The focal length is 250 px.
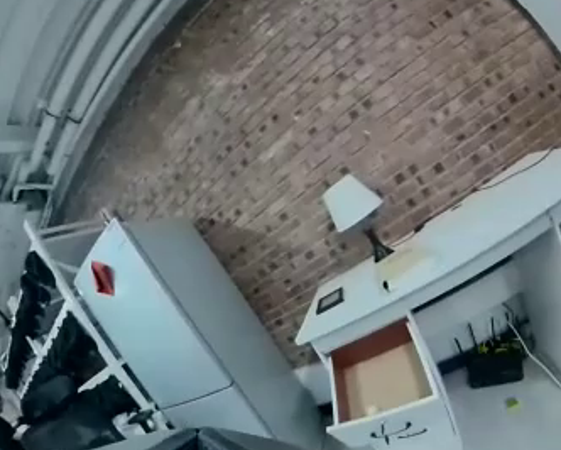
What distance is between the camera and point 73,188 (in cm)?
174.8

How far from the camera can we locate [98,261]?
94.4cm

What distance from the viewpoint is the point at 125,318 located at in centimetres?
95.0

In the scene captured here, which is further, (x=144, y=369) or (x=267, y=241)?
(x=267, y=241)

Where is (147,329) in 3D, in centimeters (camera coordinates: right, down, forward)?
(-56.0, 43.1, 92.5)

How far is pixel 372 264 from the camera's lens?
3.730 feet

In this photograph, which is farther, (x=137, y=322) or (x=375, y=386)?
(x=137, y=322)

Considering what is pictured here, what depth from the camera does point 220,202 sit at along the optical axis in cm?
146.1

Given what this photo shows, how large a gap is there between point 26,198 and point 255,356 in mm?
2168

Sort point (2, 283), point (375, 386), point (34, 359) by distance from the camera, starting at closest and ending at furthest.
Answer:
1. point (375, 386)
2. point (34, 359)
3. point (2, 283)

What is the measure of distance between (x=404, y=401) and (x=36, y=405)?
165.0 centimetres

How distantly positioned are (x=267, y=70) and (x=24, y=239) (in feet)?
8.14

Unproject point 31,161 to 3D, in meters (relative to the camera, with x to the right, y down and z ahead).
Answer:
(-1.623, -0.571, 1.272)

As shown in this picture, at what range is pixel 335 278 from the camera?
52.35 inches

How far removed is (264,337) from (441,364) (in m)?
0.96

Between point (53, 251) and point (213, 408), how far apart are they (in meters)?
1.26

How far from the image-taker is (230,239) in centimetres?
146.6

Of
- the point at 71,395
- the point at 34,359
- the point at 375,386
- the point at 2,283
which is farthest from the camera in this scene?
the point at 2,283

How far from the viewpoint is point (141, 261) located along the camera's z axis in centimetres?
89.9

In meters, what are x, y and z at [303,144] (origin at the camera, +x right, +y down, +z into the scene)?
(0.119, -0.398, 1.338)

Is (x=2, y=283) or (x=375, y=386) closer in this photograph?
(x=375, y=386)

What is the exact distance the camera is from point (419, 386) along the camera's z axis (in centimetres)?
66.1

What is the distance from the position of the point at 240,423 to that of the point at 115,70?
2073 mm
